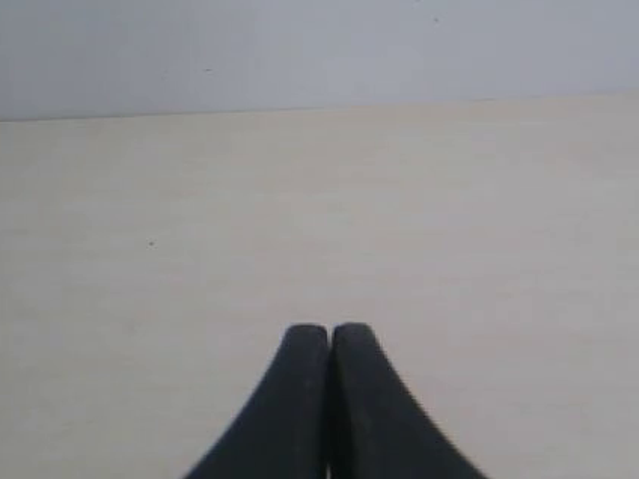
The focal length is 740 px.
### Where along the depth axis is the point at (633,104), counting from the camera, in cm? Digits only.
65.9

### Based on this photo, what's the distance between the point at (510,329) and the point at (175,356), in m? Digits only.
0.186

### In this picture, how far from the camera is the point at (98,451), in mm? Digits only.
367

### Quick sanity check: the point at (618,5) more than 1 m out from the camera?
no

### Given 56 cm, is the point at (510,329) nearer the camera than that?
yes

